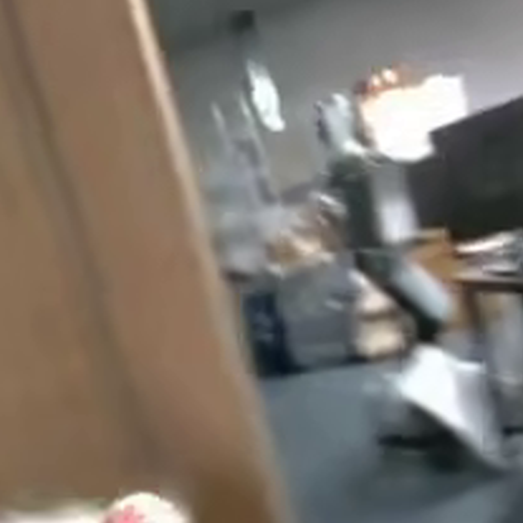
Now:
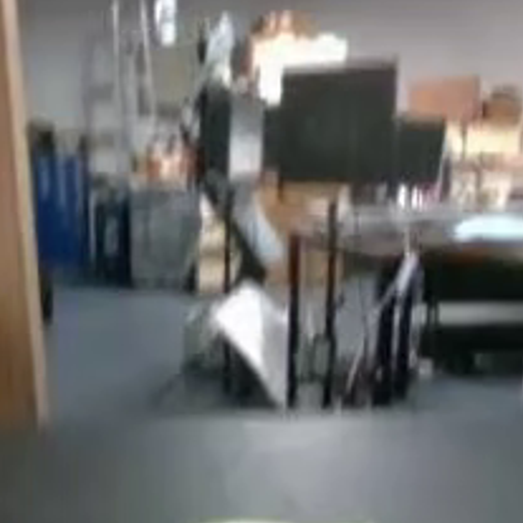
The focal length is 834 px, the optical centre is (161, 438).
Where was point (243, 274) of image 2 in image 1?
[419, 338]
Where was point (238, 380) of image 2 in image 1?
[440, 445]
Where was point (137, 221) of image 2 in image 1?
[287, 308]
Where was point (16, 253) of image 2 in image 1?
[231, 401]
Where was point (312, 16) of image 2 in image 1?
[414, 64]
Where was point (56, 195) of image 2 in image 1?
hidden
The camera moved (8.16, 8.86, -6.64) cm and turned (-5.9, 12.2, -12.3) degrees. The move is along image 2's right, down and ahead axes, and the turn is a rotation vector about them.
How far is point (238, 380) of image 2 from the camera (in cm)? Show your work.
In image 1: (440, 445)
Lens distortion: small
With the camera's turn undone = (440, 445) rotated by (5.9, -12.2, 12.3) degrees = (256, 399)
Shift in y = 399 - 380 = 19 px
Pixels from centre = 399 - 438 = -39 px
Depth = (focal length * move down - pixels from centre * move ahead) / shift = (834 * 8.86 - (-39) * (-6.64)) / 19 = (7389.24 - 258.96) / 19 = 7130.28 / 19 = 375.3 cm
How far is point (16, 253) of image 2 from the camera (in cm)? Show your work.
In image 1: (231, 401)
Lens distortion: small
With the camera's turn undone = (231, 401) rotated by (5.9, -12.2, 12.3) degrees = (69, 311)
Shift in y = 311 - 253 = 58 px
Pixels from centre = 311 - 438 = -127 px
Depth = (focal length * move down - pixels from centre * move ahead) / shift = (834 * 8.86 - (-127) * (-6.64)) / 58 = (7389.24 - 843.28) / 58 = 6545.96 / 58 = 112.9 cm
